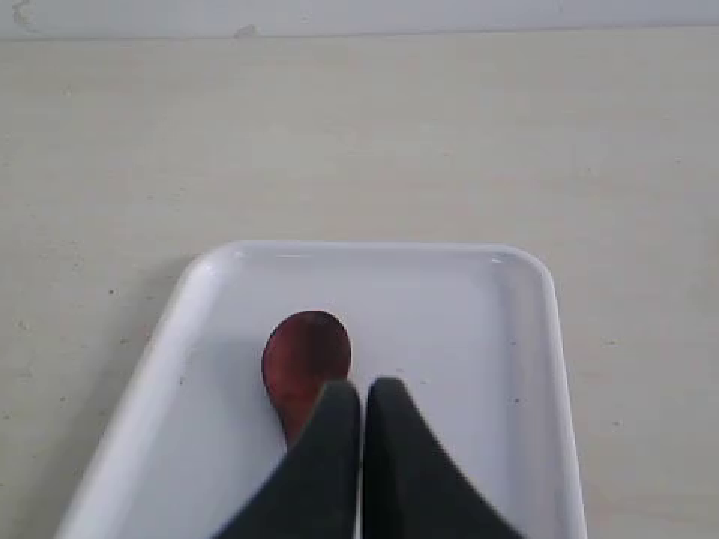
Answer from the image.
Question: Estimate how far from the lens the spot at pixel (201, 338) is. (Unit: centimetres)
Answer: 38

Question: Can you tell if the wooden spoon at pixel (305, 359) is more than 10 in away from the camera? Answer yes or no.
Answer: Yes

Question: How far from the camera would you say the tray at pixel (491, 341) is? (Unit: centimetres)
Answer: 36

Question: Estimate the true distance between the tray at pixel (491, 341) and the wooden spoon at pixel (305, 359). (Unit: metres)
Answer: 0.09

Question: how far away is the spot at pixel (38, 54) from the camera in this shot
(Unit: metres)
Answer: 0.69

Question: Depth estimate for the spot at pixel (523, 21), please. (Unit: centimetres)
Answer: 66

